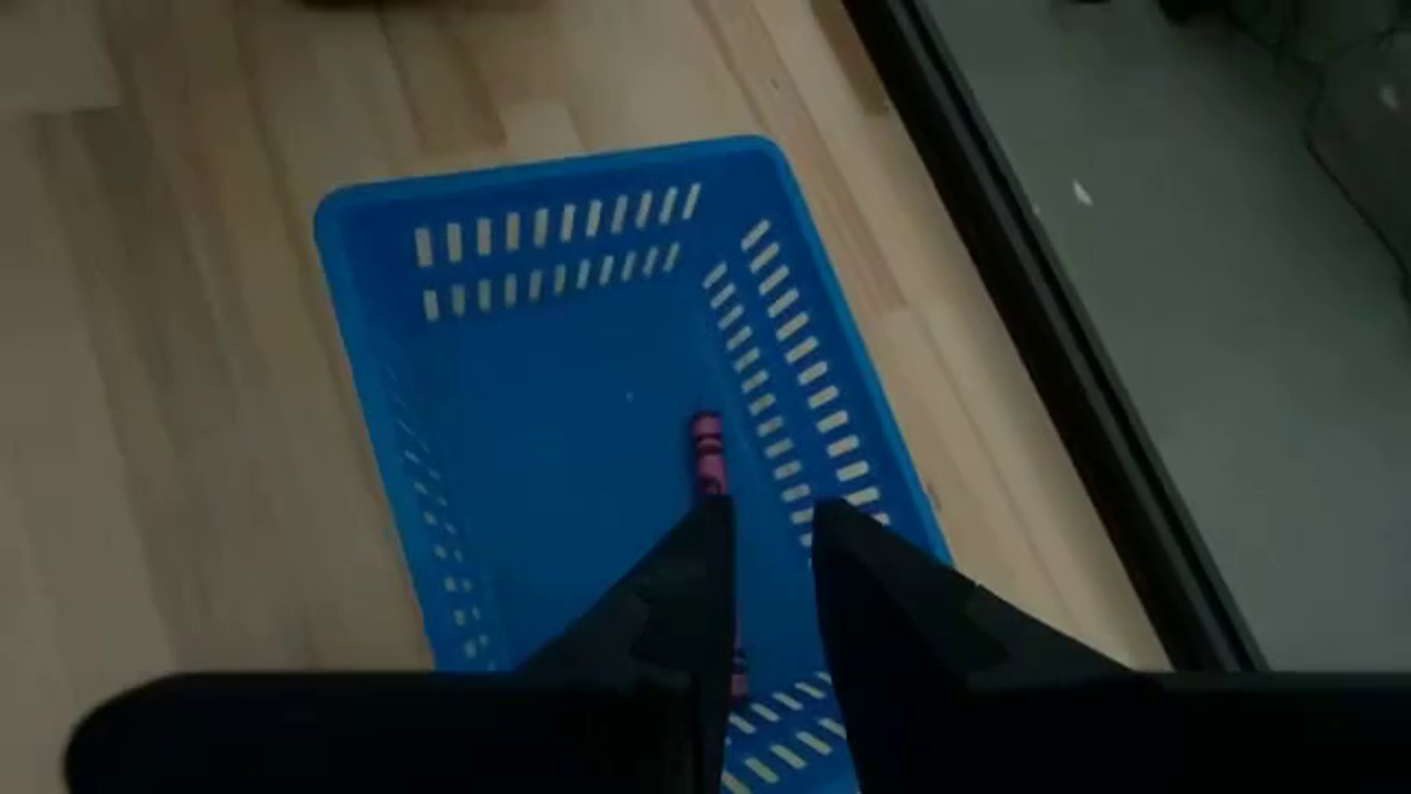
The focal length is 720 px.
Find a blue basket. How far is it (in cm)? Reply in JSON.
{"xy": [552, 420], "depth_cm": 20.5}
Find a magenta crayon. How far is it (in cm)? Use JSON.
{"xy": [706, 451], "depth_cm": 21.0}
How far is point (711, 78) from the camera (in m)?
0.26
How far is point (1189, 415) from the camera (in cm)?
147.6
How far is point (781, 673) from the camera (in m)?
0.20
